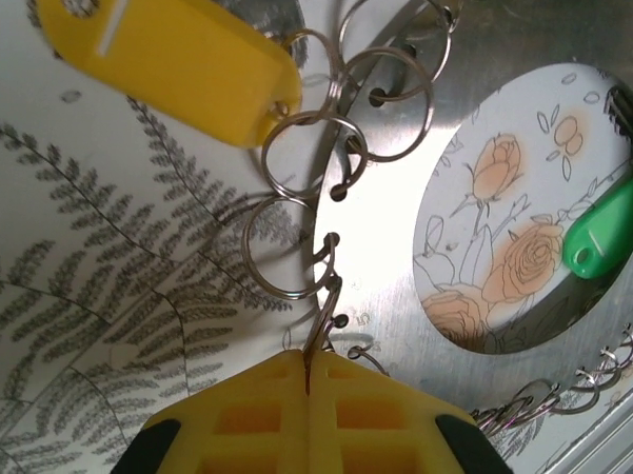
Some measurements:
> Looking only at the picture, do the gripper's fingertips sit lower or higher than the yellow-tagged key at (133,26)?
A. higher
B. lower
B.
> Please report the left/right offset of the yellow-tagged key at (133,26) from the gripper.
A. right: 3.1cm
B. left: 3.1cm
B.
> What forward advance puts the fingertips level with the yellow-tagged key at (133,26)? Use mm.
10mm
